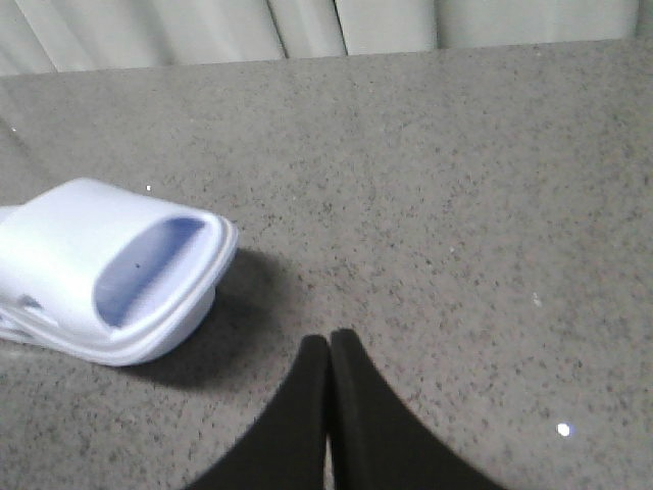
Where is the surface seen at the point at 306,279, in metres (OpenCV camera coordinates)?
(-0.015, 0.028, 0.313)

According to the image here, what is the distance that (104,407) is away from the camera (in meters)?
0.280

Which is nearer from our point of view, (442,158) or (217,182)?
(442,158)

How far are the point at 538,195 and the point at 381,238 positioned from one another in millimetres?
103

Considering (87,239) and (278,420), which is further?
(87,239)

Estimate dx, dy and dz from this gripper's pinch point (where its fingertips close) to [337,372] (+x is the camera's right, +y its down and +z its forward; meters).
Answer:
(0.001, -0.006, -0.024)

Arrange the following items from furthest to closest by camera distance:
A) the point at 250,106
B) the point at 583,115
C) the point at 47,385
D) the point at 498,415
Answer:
the point at 250,106
the point at 583,115
the point at 47,385
the point at 498,415

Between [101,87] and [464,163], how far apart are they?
49.5cm

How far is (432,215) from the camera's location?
32.7 centimetres

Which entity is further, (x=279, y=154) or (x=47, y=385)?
(x=279, y=154)

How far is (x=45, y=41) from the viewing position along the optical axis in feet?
2.287

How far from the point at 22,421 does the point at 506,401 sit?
0.263 m

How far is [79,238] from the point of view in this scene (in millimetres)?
248

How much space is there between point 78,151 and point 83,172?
0.049 metres

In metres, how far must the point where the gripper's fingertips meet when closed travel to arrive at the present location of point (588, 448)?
0.149

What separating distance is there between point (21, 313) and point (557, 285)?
28.1 cm

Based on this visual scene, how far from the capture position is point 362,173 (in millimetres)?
379

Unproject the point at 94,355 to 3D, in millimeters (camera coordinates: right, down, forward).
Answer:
(-114, 58, 243)

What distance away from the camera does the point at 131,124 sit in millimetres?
537

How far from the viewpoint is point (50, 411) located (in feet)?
0.940

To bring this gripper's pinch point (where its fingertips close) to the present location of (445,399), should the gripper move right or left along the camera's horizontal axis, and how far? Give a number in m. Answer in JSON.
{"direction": "right", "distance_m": 0.053}

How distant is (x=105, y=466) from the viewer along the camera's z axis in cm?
25.4

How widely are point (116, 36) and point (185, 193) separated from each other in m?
0.368

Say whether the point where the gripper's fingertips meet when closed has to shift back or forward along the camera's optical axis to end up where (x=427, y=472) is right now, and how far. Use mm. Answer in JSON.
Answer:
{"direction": "back", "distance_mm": 54}

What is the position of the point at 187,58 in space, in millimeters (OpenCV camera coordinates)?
(-182, -224, 640)

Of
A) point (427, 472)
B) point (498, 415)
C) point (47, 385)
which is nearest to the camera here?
point (427, 472)

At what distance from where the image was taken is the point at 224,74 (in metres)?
0.575
